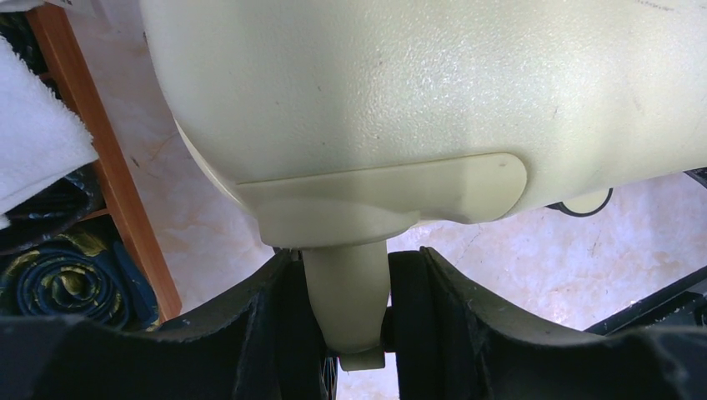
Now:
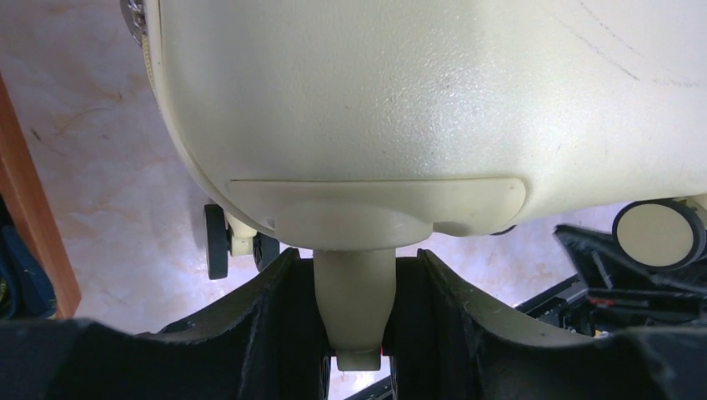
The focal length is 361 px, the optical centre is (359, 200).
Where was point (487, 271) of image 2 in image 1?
[591, 263]
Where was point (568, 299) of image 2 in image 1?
[704, 294]
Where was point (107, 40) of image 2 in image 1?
hidden
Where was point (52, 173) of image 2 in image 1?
[150, 195]
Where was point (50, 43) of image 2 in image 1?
[140, 81]
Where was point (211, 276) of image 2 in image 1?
hidden
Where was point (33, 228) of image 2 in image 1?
[137, 243]
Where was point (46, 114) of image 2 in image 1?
[141, 143]
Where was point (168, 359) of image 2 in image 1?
on the gripper
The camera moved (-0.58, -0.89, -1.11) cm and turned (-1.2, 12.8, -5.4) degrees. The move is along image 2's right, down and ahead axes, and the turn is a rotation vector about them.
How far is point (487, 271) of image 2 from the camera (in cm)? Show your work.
Same point in image 1: (591, 263)
Lens distortion: small
With the camera's turn undone = (591, 263) rotated by (1.2, -12.8, 5.4) degrees = (484, 265)
Disparity in y = 265 - 271 = -6 px, too small to triangulate
Estimated depth ≈ 47.0 cm
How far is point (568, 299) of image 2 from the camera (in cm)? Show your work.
Same point in image 1: (704, 294)
Lens distortion: small
With the camera's turn undone = (704, 294) rotated by (1.2, -12.8, 5.4) degrees = (566, 296)
Disparity in y = 296 - 299 = -3 px, too small to triangulate
Estimated depth ≈ 55.5 cm
